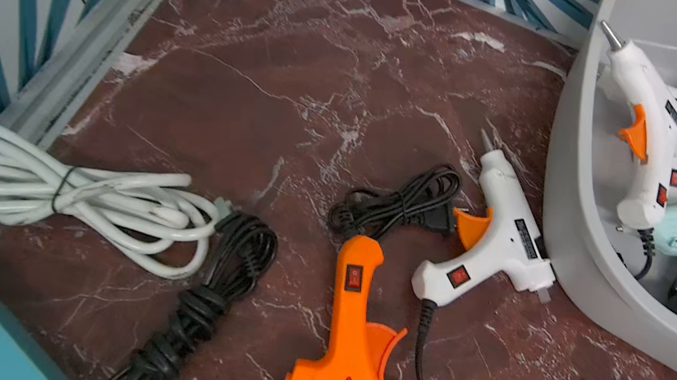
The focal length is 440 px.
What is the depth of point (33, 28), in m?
0.359
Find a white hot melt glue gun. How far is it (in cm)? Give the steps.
Location: (503, 242)
Endpoints: (456, 218), (551, 265)
Apparent size = sqrt((551 - 456)**2 + (265 - 218)**2) = 106 px
True size ~ 7.5 cm
Distance from the camera = focal length * true size / apparent size = 440 * 7.5 / 106 = 31.1 cm
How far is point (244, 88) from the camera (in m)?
0.359
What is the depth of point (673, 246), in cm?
32.7
